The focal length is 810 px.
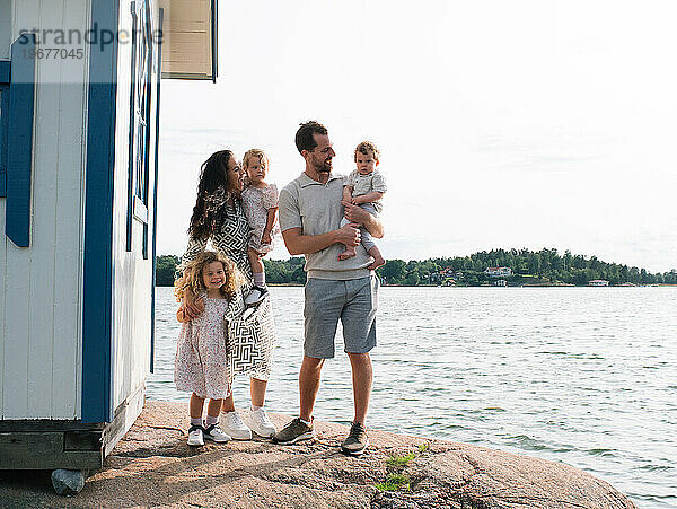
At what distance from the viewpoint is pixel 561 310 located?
4322 centimetres

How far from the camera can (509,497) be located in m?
4.50

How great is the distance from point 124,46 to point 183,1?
91.3 inches

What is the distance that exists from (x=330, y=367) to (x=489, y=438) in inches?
293

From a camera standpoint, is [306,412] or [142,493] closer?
[142,493]

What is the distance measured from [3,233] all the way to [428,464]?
9.11 feet

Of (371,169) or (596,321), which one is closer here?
(371,169)

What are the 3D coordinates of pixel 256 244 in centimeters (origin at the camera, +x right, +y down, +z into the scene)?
(-57, -7, 561)

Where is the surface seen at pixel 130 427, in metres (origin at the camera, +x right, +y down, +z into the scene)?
(-1.49, 1.24, 5.79)

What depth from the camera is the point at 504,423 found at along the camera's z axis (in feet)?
32.6

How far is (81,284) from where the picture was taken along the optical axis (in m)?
4.21

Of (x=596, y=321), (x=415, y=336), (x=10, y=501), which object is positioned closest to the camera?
(x=10, y=501)

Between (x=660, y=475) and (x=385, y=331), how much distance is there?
62.0 feet

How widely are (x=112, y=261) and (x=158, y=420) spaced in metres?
2.29

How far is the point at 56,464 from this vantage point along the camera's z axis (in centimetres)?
420

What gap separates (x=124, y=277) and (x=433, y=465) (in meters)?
2.18

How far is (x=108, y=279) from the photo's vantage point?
4215mm

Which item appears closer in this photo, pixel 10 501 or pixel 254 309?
pixel 10 501

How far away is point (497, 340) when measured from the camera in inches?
934

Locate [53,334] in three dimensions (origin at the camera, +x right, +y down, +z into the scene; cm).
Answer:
(-148, 42, 420)

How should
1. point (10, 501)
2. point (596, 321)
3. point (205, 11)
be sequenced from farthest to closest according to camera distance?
1. point (596, 321)
2. point (205, 11)
3. point (10, 501)

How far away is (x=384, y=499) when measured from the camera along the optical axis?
4.46 meters

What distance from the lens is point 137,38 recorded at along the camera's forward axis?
493cm
